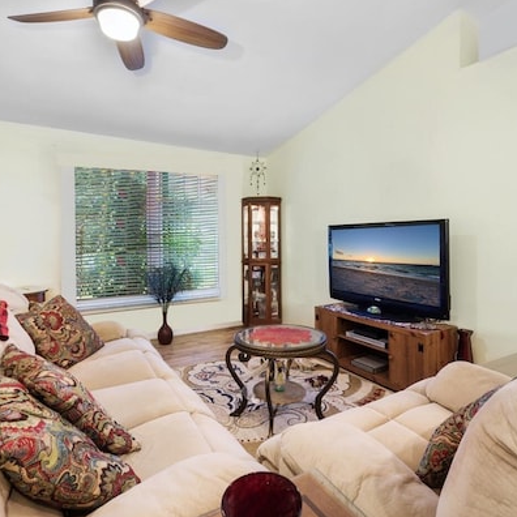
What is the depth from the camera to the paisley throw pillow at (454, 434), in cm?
98.2
